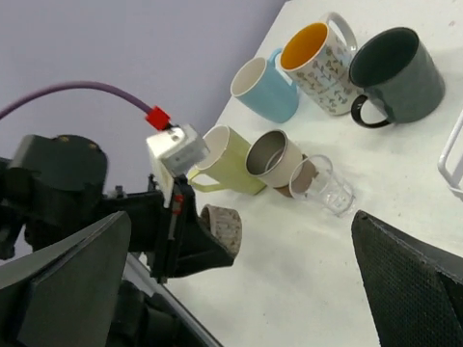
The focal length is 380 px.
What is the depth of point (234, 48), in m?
0.91
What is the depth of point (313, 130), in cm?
61.1
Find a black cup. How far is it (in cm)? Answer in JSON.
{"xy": [400, 80], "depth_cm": 42.6}
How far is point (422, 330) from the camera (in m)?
0.09
